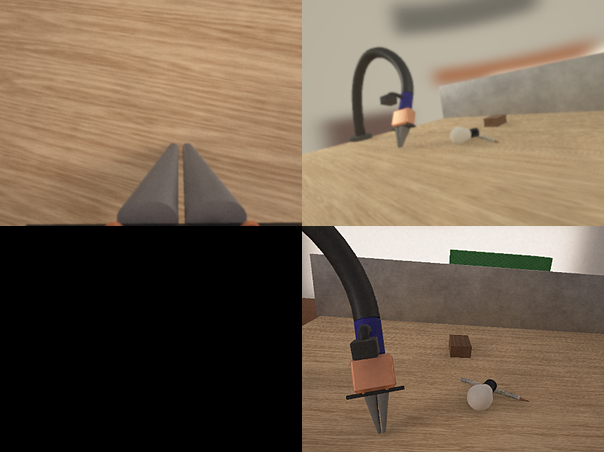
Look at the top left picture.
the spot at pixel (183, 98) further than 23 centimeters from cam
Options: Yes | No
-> No
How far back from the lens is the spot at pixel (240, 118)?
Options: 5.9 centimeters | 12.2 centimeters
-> 12.2 centimeters
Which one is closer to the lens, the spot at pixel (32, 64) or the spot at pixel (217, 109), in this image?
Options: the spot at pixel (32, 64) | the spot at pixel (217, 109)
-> the spot at pixel (217, 109)
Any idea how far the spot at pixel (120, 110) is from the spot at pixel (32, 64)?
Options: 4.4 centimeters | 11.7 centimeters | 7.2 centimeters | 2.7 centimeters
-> 7.2 centimeters
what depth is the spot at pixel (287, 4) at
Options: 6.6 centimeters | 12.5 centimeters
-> 12.5 centimeters
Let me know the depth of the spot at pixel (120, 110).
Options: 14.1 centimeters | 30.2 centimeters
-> 14.1 centimeters
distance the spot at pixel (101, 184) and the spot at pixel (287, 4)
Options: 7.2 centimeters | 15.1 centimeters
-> 15.1 centimeters
